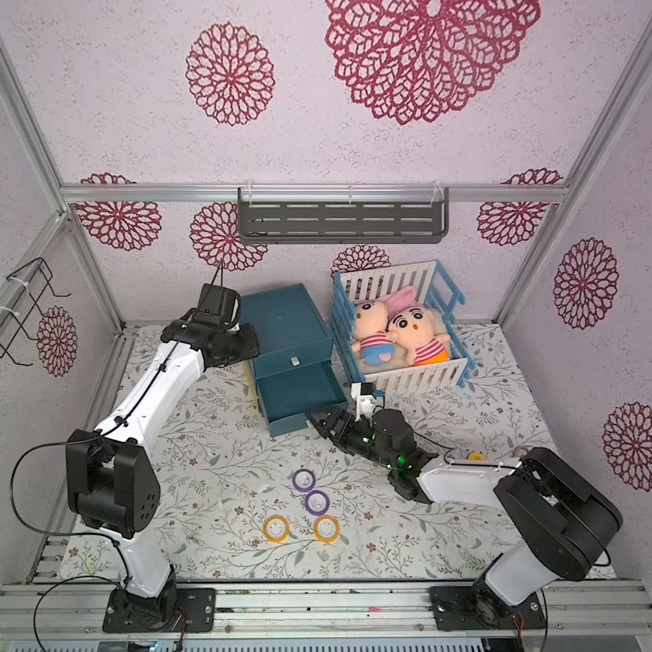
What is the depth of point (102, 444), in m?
0.490
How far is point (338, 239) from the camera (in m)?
0.970
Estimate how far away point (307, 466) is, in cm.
94.6
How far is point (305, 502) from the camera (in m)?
0.888
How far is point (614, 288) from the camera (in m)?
0.851
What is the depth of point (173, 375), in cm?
55.8
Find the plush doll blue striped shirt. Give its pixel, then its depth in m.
(378, 350), 1.034 m
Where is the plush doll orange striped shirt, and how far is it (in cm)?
(413, 328), 102.6 cm
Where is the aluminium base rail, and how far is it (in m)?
(380, 609), 0.769 m
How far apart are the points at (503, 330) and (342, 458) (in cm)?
71.5
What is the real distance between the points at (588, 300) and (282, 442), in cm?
78.1
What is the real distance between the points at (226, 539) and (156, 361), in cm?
46.2
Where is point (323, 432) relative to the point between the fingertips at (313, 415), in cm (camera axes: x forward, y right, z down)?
-9.2, 1.5, 1.9
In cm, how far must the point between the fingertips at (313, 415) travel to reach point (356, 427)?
11.5
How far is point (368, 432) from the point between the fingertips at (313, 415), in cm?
13.8
